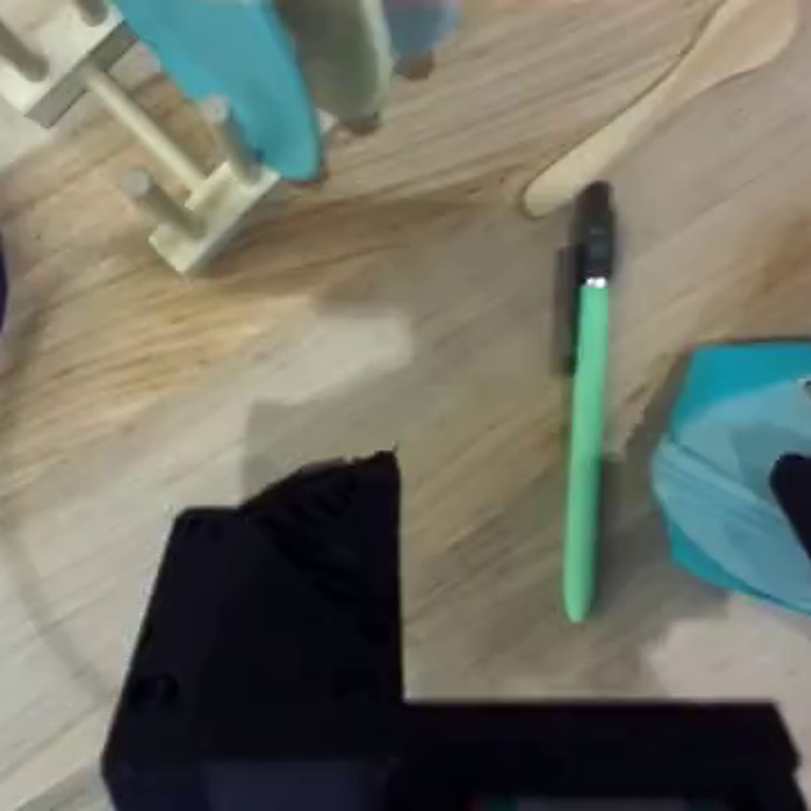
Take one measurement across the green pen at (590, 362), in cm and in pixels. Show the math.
Actual size ≈ 14.3 cm
Opposite edges: (586, 616), (593, 186)
Apparent size = √((593 − 586)² + (616 − 186)²) = 430 px
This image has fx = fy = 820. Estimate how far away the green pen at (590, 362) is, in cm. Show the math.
Distance = focal length × actual size ÷ apparent size = 820 × 14.3 ÷ 430 = 27.3 cm
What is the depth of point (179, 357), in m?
0.28
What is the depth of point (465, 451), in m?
0.28
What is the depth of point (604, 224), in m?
0.27
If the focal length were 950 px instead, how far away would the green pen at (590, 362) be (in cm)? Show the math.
Distance = focal length × actual size ÷ apparent size = 950 × 14.3 ÷ 430 = 31.6 cm
